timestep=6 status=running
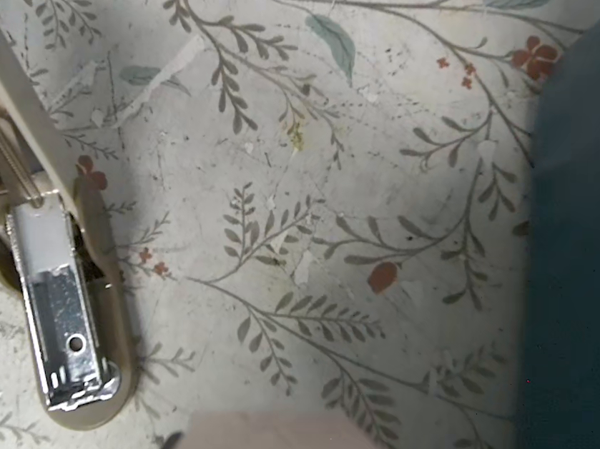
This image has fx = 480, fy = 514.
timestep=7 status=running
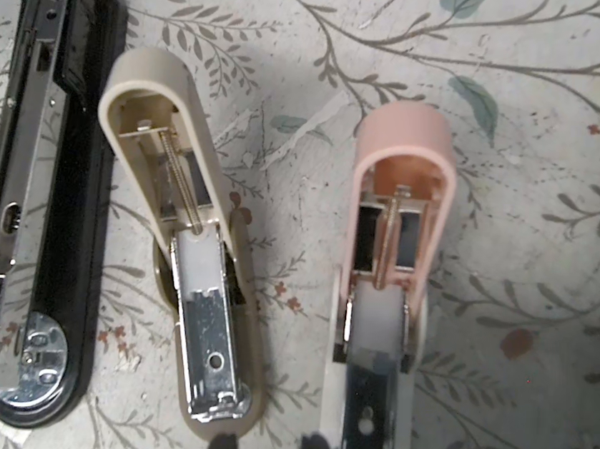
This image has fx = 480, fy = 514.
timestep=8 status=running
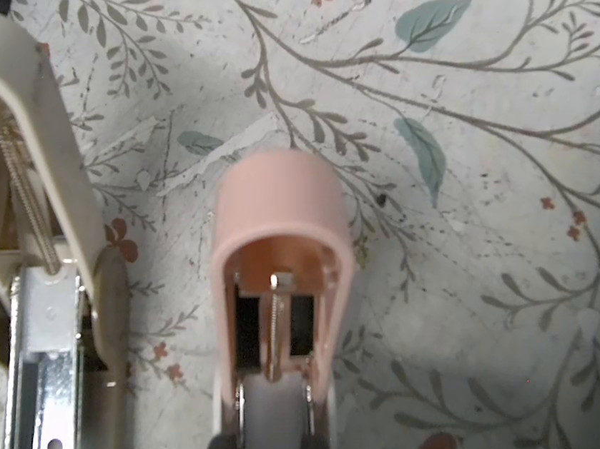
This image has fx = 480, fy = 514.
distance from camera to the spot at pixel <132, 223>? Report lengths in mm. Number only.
137

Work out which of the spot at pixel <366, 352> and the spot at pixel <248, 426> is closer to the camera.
spot at pixel <248, 426>

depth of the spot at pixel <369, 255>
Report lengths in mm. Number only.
142

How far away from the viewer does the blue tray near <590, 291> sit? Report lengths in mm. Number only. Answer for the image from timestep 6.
120

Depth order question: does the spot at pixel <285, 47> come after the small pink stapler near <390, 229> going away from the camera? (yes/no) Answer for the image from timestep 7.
yes

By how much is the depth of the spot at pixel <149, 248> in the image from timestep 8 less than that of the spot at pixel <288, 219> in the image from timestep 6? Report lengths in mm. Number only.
23

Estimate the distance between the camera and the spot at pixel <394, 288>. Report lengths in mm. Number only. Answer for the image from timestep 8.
140

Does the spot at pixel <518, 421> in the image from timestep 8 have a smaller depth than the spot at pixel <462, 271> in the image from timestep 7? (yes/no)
yes

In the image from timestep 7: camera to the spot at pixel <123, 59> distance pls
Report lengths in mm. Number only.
112

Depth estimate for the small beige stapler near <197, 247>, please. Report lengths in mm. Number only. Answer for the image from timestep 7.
150

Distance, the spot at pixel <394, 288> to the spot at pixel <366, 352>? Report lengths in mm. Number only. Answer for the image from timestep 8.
19

